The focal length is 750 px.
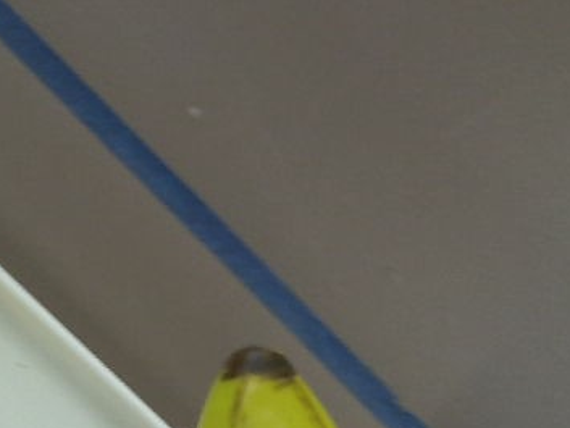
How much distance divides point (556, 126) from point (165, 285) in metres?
0.145

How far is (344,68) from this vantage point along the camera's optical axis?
255mm

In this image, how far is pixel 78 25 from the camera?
23.7 centimetres

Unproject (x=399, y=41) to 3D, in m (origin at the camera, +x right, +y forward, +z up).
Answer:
(0.038, 0.262, 0.057)

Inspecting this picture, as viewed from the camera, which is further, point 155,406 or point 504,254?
point 504,254

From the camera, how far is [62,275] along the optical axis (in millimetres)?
220

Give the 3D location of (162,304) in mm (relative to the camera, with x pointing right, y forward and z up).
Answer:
(-37, 226, -27)

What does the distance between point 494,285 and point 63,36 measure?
0.524 ft

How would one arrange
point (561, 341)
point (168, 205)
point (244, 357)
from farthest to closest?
point (561, 341) > point (168, 205) > point (244, 357)

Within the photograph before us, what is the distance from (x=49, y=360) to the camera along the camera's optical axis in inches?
8.32

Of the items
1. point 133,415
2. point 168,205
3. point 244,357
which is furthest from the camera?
point 168,205

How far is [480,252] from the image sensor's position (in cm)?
25.4

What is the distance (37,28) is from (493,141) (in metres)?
0.153

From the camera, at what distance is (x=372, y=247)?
246 mm

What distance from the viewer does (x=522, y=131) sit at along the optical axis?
0.874 feet

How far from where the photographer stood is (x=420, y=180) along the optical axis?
0.254 metres

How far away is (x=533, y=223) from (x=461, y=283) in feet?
0.111

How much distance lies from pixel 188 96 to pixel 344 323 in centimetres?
8.8

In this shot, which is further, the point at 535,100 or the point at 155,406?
the point at 535,100

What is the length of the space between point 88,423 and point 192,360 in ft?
0.119

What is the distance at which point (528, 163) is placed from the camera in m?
0.265

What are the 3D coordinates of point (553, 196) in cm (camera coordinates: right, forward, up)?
(9.0, 26.5, 0.5)
